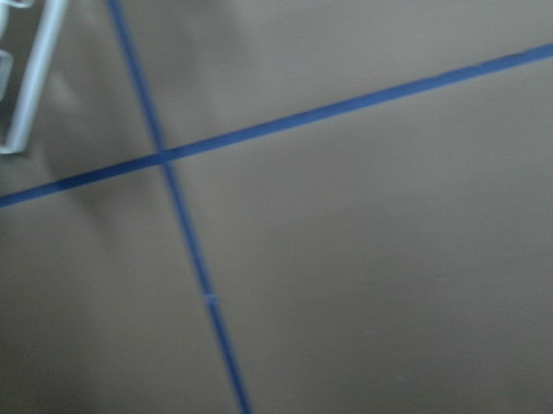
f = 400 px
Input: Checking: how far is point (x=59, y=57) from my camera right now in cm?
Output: Approx. 35.1 cm.
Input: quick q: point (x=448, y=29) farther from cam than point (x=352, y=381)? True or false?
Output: False.
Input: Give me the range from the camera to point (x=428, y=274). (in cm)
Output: Approx. 34.7 cm.
